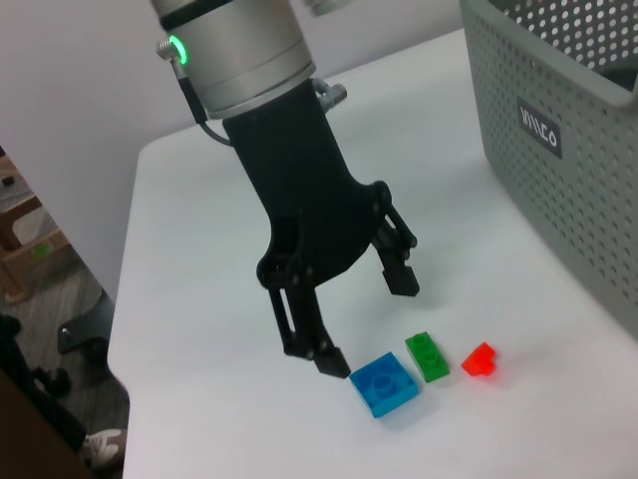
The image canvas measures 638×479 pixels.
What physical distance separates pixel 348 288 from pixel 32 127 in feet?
1.662

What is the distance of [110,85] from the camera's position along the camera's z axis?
73.0cm

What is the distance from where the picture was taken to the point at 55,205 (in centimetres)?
81.8

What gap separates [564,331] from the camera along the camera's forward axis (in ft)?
1.215

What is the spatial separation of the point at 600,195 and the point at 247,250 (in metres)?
0.306

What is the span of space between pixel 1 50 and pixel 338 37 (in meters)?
0.386

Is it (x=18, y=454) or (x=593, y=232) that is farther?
(x=18, y=454)

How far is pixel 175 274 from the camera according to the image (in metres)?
0.539

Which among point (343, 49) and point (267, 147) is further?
point (343, 49)

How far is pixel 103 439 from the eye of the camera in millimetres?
1316

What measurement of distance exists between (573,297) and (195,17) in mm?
280

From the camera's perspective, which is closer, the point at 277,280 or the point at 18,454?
the point at 277,280

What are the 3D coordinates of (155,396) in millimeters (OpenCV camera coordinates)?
(-121, 109, 433)

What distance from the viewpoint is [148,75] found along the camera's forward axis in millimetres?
730

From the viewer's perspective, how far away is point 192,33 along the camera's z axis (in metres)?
0.280

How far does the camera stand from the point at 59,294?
1872 mm

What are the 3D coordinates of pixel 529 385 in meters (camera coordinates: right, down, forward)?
(0.118, 0.082, 0.350)
